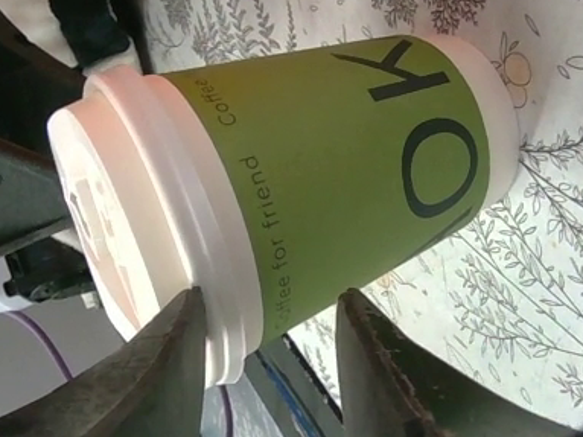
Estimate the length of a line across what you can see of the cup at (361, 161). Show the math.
True size ≈ 13.2 cm
Edges: (86, 254), (514, 111)
Size in pixels = √((514 - 86)² + (254 - 111)²) = 451 px
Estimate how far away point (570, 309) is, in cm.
20.1
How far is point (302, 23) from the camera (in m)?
0.29
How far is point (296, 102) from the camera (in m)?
0.17
